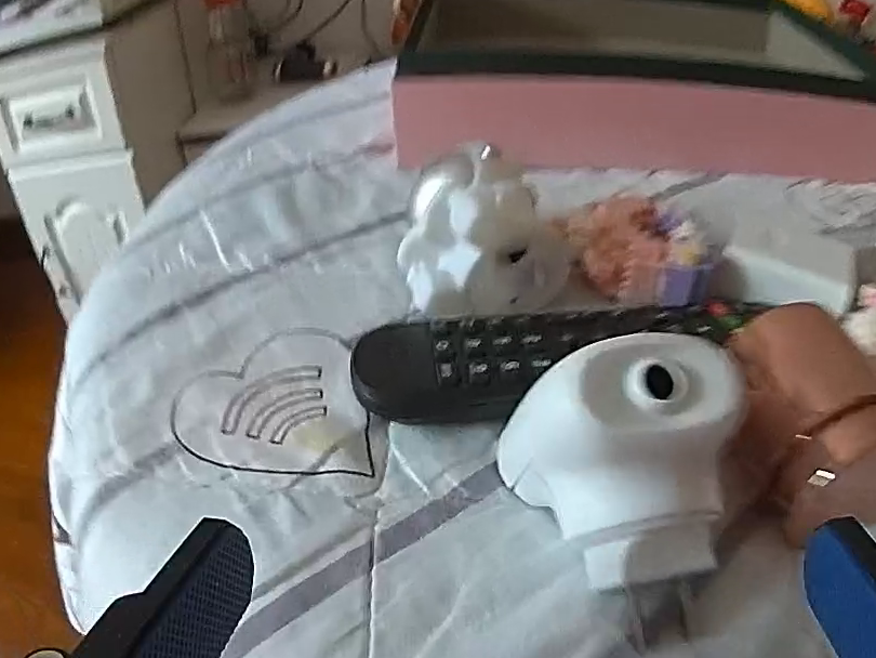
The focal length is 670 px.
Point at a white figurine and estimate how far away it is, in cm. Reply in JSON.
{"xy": [481, 251], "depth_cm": 20.4}
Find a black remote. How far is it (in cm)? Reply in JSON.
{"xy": [433, 368], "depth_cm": 18.0}
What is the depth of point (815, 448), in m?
0.145
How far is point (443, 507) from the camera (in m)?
0.161
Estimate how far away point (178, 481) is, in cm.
16.3
